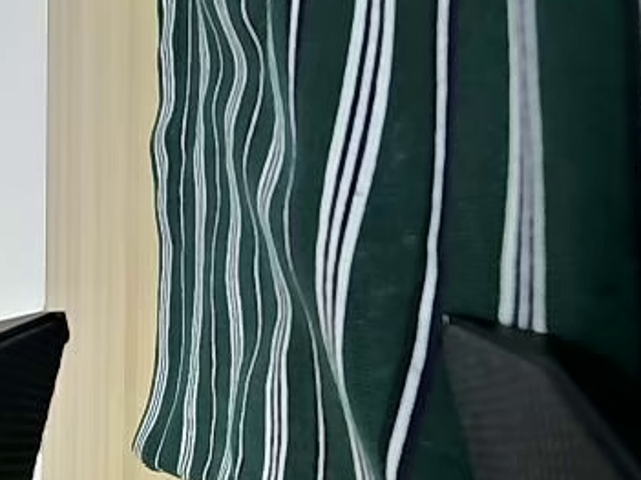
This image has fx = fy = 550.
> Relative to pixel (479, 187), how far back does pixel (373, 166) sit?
Just about 0.8 in.
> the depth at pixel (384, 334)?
The depth is 4.6 in.
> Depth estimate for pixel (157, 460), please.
9.7 in.
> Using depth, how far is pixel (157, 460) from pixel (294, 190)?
They're about 6.7 in apart.
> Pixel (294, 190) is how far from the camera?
It's roughly 5.7 in from the lens.
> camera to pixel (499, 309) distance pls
Its depth is about 3.8 in.
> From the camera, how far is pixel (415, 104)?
Its depth is about 4.5 in.
